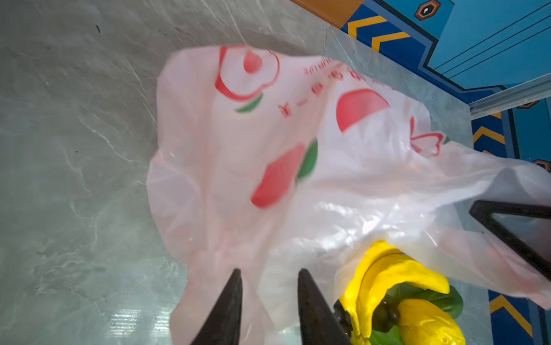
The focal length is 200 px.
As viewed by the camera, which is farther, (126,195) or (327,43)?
(327,43)

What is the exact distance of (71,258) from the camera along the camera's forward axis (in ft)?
0.779

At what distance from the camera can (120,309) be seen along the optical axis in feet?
0.820

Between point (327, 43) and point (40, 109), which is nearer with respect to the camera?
point (40, 109)

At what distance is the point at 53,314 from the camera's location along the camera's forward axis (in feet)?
0.740

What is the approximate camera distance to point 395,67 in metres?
0.556

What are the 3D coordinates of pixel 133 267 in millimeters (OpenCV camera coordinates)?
(-188, 118, 261)

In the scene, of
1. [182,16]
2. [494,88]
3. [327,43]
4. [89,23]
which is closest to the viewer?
[89,23]

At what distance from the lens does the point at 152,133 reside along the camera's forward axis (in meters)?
0.291

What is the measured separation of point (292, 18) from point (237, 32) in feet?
0.467

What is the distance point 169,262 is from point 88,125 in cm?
20.7

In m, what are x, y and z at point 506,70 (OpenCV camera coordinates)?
(0.647, -0.268, 0.559)

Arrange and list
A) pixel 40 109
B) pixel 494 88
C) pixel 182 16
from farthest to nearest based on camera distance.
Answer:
pixel 494 88 → pixel 182 16 → pixel 40 109

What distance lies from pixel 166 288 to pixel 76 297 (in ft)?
0.320

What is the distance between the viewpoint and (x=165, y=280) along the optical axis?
27.3 cm

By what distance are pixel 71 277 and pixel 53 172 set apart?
0.402 ft

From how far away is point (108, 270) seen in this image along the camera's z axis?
250 millimetres

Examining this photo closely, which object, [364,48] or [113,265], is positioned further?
[364,48]

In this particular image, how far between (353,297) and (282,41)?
44.9 cm

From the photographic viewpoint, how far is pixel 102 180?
0.853 feet

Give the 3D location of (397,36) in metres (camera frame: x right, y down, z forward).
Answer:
(0.312, -0.325, 0.503)

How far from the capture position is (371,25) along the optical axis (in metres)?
0.485

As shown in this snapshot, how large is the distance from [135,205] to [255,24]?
0.375 m
